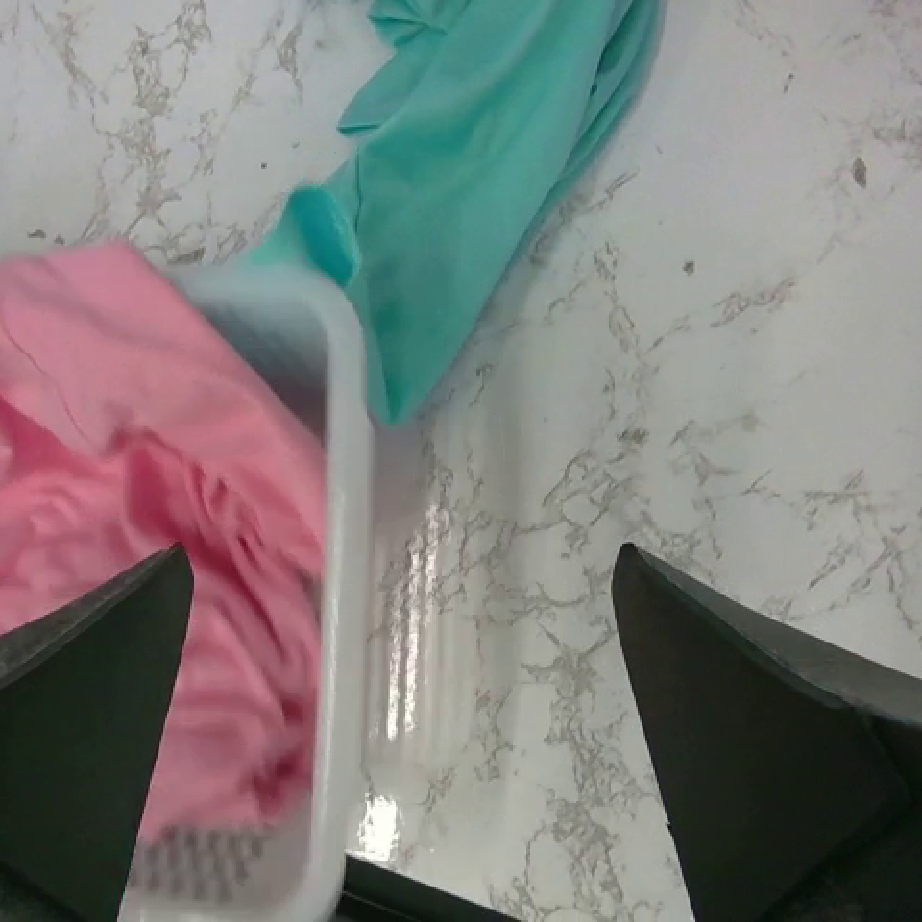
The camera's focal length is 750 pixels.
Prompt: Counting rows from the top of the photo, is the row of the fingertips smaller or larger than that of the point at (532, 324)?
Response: larger

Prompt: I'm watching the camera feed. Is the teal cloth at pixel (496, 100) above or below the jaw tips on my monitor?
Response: above

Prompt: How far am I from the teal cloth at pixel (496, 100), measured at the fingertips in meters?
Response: 0.280

